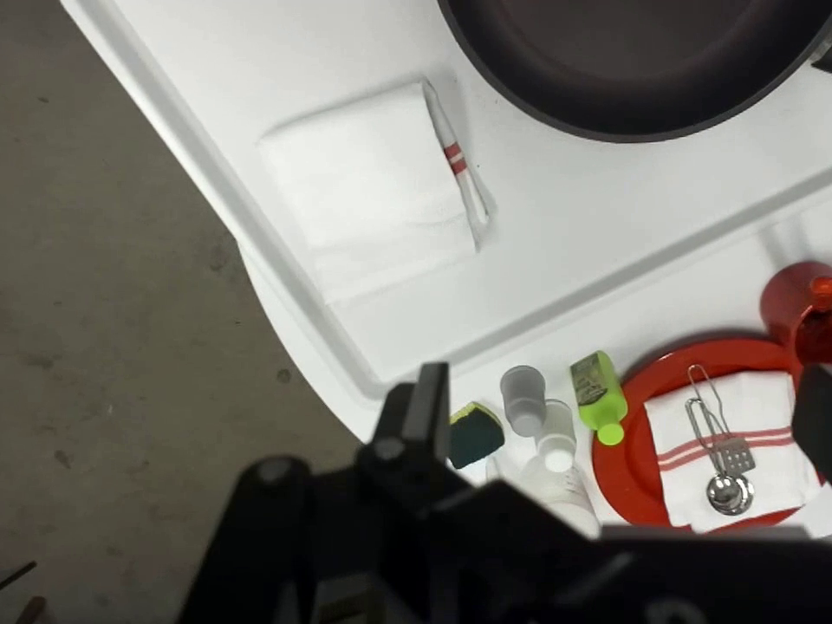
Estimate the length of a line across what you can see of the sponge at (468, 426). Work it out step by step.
Real size ≈ 5.7 cm
Edge pixels: (460, 410), (484, 458)
Size in the image = √((484 - 460)² + (458 - 410)²) = 54 px
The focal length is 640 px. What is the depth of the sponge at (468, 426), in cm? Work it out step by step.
Distance from the camera = focal length · real size / size in the image = 640 · 5.7 / 54 = 67.6 cm
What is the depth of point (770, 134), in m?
0.55
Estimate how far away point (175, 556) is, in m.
1.63
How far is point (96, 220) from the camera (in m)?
1.26
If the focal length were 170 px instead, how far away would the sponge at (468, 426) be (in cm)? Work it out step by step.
Distance from the camera = focal length · real size / size in the image = 170 · 5.7 / 54 = 17.9 cm
